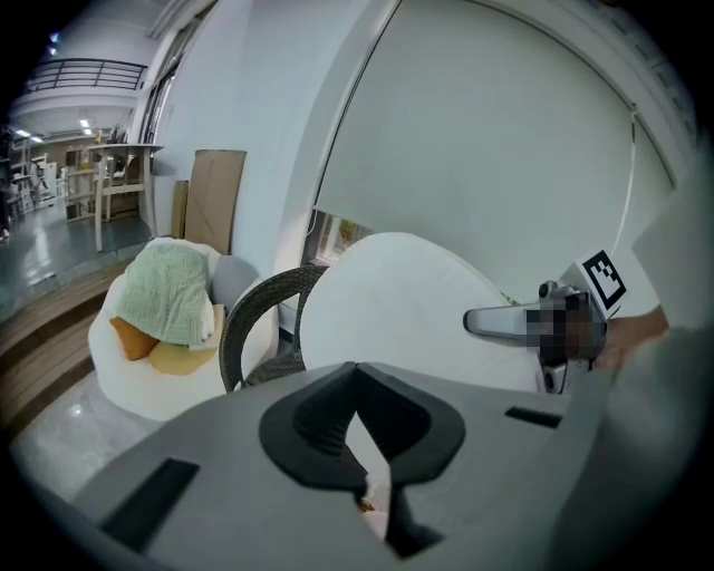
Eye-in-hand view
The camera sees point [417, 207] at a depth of 71.5 cm.
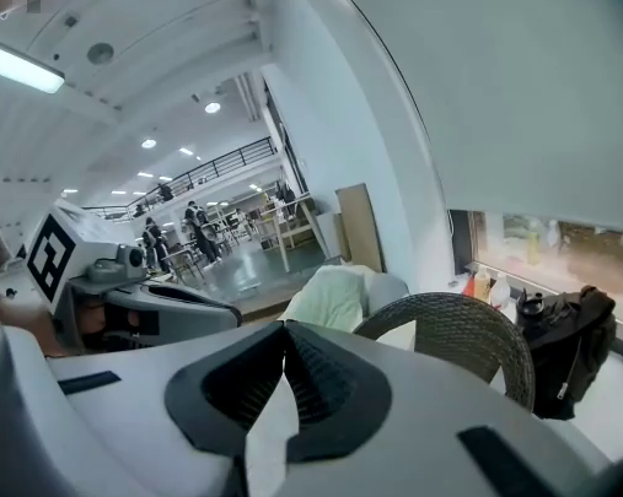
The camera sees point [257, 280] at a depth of 243.6 cm.
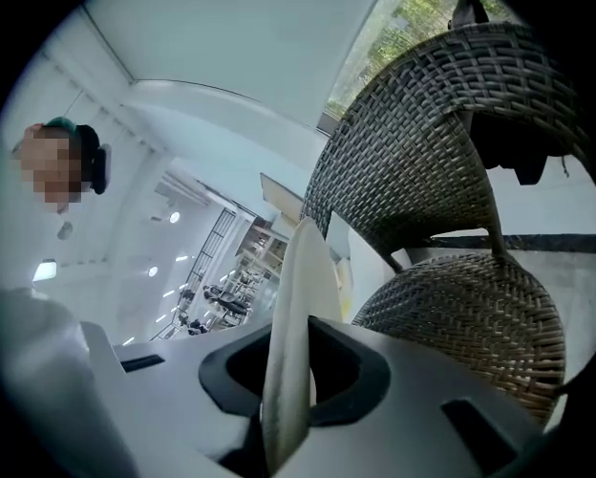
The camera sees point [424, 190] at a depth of 17.4 cm.
